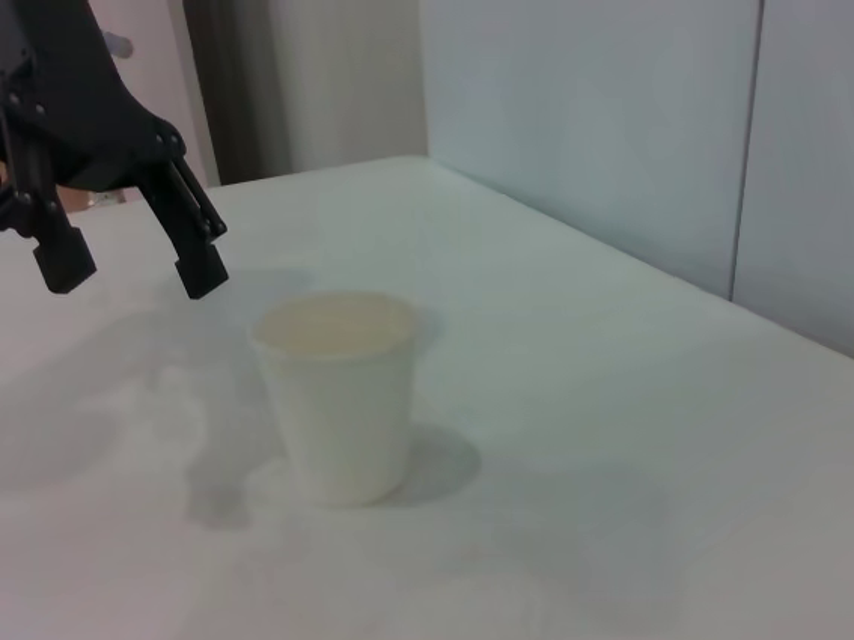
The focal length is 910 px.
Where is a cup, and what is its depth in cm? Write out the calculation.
Location: (359, 437)
Endpoints: (333, 292), (333, 505)
Apparent size = 505 - 292 = 213 px
Physical size ≈ 10.1 cm
Depth = focal length · physical size / apparent size = 910 · 10.1 / 213 = 43.2 cm
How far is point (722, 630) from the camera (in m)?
0.348
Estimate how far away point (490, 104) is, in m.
0.790
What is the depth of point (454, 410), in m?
0.494
